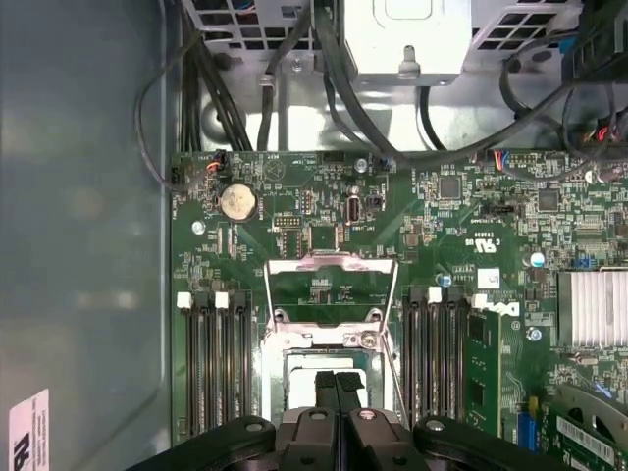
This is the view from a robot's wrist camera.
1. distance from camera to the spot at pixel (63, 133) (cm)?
13.0cm
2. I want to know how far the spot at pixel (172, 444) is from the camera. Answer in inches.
8.9in
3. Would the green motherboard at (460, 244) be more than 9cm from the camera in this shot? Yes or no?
yes
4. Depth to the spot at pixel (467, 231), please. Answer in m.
0.226m
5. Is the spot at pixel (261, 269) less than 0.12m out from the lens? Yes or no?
no
